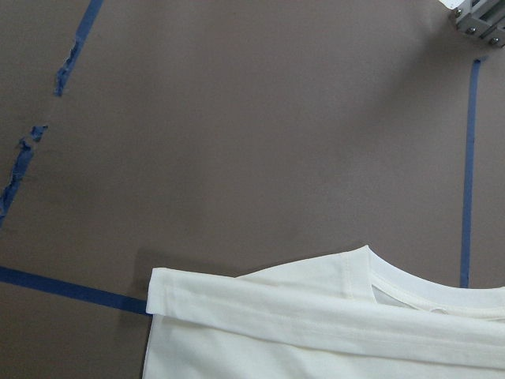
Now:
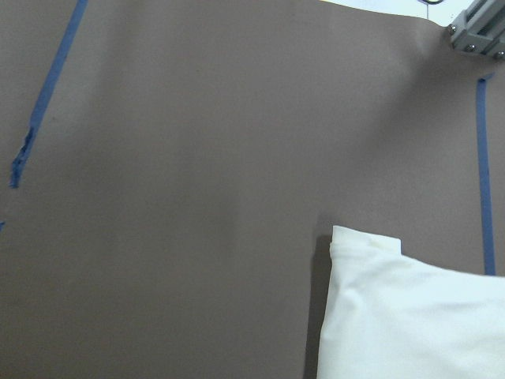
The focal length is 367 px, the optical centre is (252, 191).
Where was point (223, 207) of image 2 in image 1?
[248, 139]
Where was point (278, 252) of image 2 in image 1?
[292, 183]
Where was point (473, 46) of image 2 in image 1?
[473, 30]
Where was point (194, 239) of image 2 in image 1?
[220, 163]
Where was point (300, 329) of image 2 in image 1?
[306, 250]
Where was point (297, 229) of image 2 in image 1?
[310, 166]
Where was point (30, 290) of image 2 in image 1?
[68, 189]
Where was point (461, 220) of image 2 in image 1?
[447, 177]
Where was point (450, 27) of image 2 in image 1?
[456, 10]
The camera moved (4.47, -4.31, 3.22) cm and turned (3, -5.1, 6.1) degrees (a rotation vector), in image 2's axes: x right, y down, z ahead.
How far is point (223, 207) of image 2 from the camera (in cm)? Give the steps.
Match in image 1: (248, 139)
Lens distortion: small
With the camera's turn undone = (248, 139) rotated by (-3, 5.1, -6.1) degrees = (276, 157)
Disparity in x = 276 - 223 = 53 px
Pixels from centre = 276 - 252 = 24 px
Depth = (focal length * move right - pixels from centre * move ahead) / disparity = (367 * 4.47 - 24 * 3.22) / 53 = (1640.49 - 77.28) / 53 = 1563.21 / 53 = 29.5 cm
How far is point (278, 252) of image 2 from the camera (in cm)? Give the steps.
Match in image 1: (292, 183)
Lens distortion: small
With the camera's turn undone = (292, 183) rotated by (-3, 5.1, -6.1) degrees = (325, 196)
Disparity in y = 196 - 252 = -56 px
Pixels from centre = 196 - 191 = 5 px
Depth = (focal length * move down - pixels from centre * move ahead) / disparity = (367 * (-4.31) - 5 * 3.22) / (-56) = (-1581.77 - 16.1) / (-56) = -1597.87 / (-56) = 28.5 cm
